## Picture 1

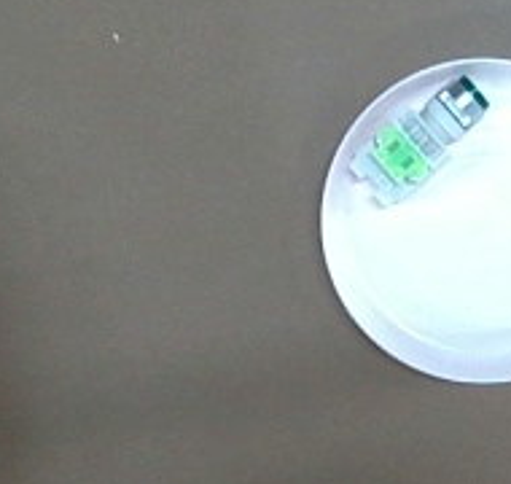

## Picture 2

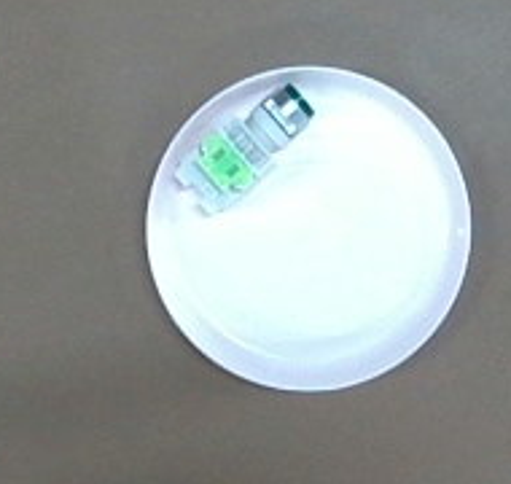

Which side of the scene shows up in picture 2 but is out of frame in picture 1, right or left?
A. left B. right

B

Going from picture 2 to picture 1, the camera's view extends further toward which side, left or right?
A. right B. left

B

